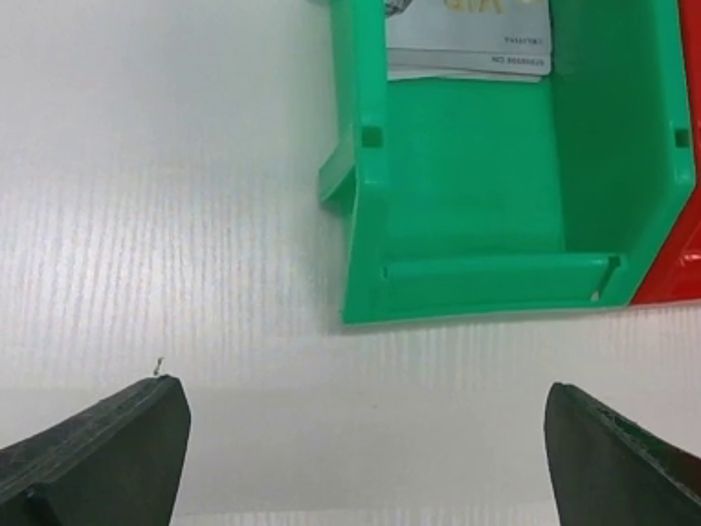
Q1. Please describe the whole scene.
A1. A green plastic bin sits on a pale, finely striped surface, with some silvery-white cards inside it. Part of something red shows at the right edge. Dark gripper fingers reach in from the bottom corners.

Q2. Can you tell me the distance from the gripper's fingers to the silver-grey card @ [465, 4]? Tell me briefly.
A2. Estimated at 220 mm.

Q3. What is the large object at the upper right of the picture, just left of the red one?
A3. It is an open green plastic bin.

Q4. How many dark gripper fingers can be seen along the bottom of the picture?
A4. There are two dark gripper fingers.

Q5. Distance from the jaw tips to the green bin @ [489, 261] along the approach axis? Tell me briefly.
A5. 97 mm or so.

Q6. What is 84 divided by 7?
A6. It is 12.

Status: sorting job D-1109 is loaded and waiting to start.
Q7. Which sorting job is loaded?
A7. The loaded sorting job is D-1109.

